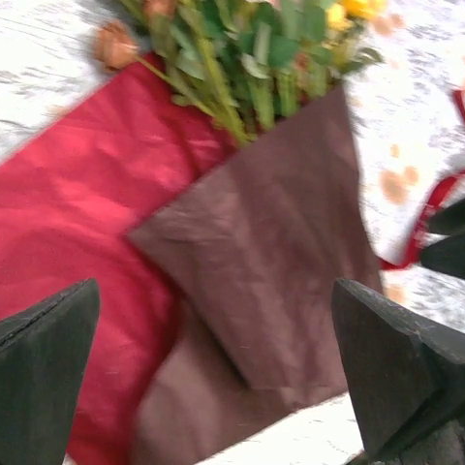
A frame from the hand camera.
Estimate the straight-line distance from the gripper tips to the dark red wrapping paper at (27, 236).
0.240 m.
